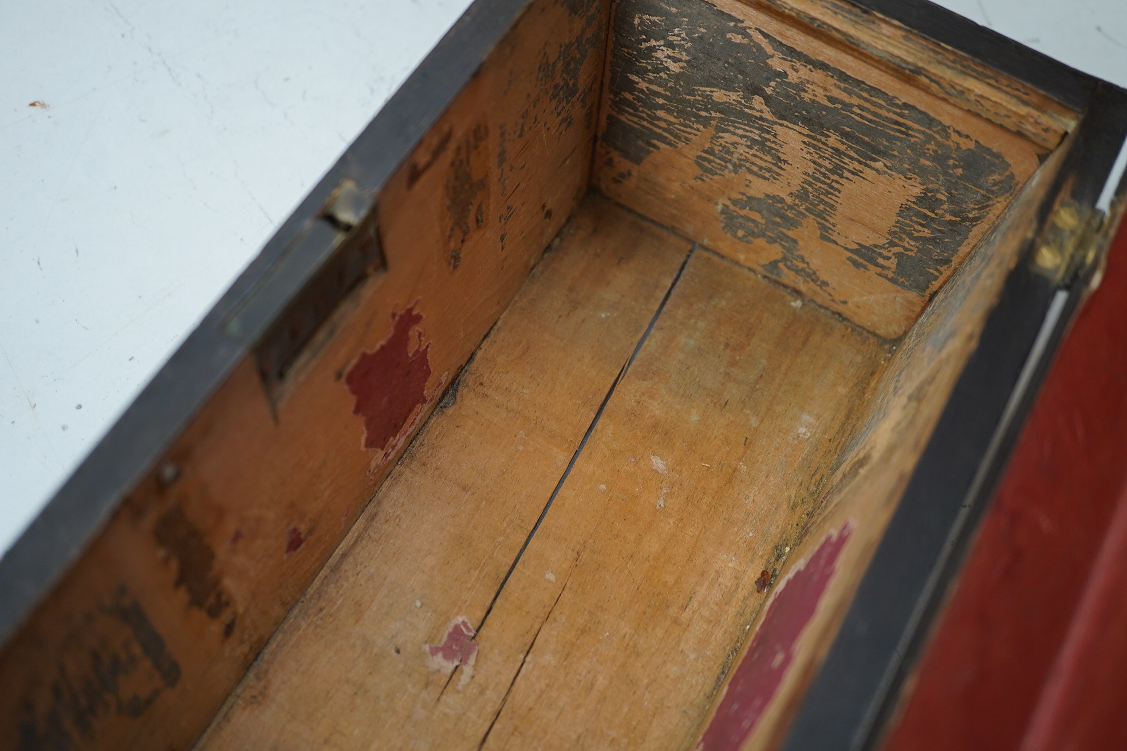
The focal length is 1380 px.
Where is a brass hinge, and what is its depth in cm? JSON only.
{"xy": [1070, 243], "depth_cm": 37.5}
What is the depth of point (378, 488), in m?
0.448
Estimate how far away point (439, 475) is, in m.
0.453
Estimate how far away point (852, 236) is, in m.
0.464
